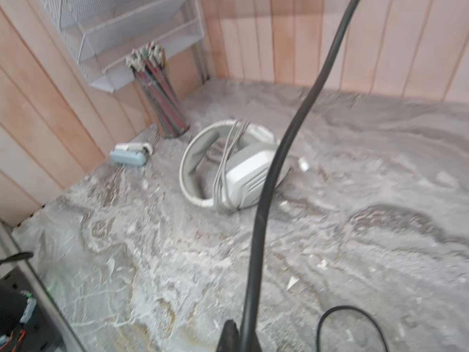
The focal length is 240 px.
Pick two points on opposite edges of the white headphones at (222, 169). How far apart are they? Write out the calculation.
Physical size ≈ 16.5 cm
Edges: (209, 208), (240, 121)
Size in pixels = √((240 - 209)² + (208 - 121)²) = 92 px
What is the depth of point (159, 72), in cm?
52.4
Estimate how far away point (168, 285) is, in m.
0.354
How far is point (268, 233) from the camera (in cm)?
37.5
